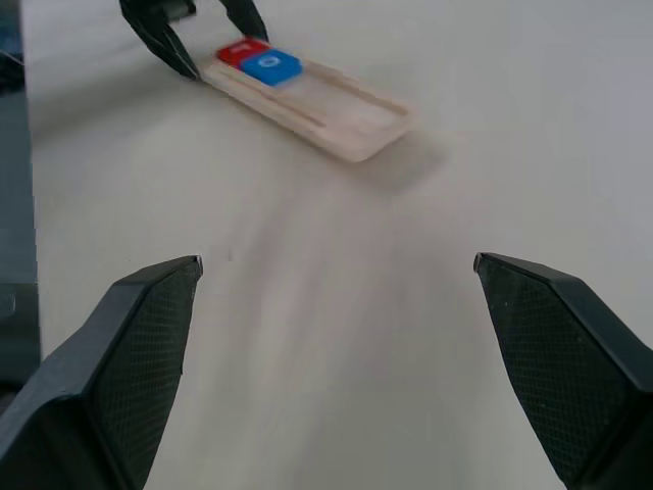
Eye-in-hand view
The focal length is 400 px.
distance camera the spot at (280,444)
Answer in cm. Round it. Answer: The spot at (280,444) sits about 14 cm away.
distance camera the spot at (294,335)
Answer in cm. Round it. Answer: The spot at (294,335) sits about 18 cm away.
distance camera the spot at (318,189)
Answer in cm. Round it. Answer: The spot at (318,189) sits about 24 cm away.
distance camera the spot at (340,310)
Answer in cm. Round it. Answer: The spot at (340,310) sits about 18 cm away.
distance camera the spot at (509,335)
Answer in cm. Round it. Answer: The spot at (509,335) sits about 9 cm away.
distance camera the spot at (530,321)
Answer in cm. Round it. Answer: The spot at (530,321) sits about 8 cm away.
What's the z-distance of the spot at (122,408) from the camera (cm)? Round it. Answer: Maybe 6 cm.
